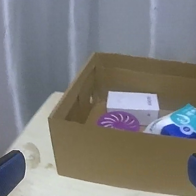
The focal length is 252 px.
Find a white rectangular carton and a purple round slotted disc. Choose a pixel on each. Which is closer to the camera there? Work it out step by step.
White rectangular carton: pixel (133, 105), depth ≈ 42.4 cm
Purple round slotted disc: pixel (119, 121), depth ≈ 38.2 cm
Comparison: 38.2 < 42.4
Closer to the camera: purple round slotted disc
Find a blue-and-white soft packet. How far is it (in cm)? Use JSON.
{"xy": [184, 126], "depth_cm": 35.2}
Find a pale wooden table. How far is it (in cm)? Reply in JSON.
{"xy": [38, 176], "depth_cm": 36.1}
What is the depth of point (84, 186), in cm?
34.9
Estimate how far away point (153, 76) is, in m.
0.439
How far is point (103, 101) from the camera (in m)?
0.485
